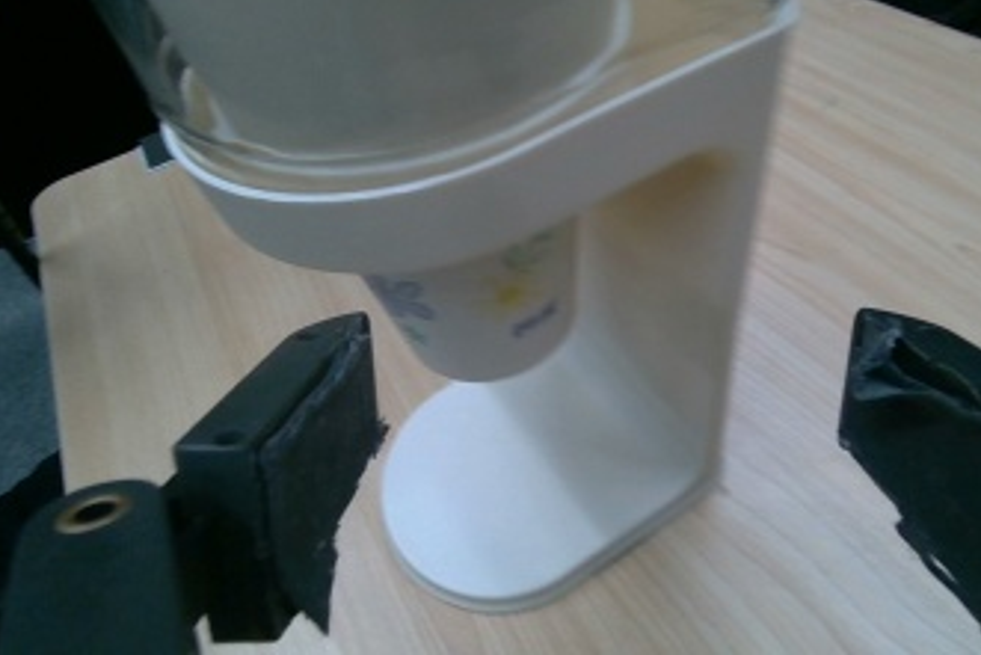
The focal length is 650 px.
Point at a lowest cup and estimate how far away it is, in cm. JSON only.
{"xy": [499, 306], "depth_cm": 15.4}
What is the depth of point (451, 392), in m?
0.286
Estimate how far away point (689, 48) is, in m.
0.113
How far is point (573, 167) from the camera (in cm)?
10.7
